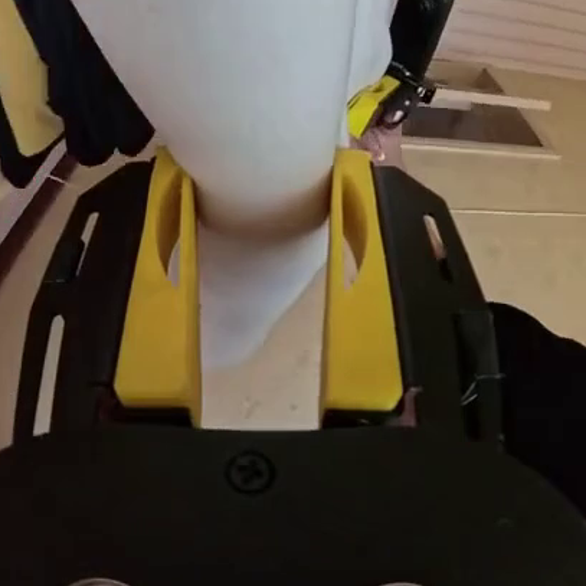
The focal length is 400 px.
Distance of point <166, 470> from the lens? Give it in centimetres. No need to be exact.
Looks like 6 cm.
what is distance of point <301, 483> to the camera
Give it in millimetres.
About 57 mm from the camera.
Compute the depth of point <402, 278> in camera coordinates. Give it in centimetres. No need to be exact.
Depth: 9 cm.
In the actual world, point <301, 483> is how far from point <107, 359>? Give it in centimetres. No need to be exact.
The distance is about 4 cm.
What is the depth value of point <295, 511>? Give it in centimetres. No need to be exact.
Approximately 5 cm.
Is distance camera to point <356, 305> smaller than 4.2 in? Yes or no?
Yes
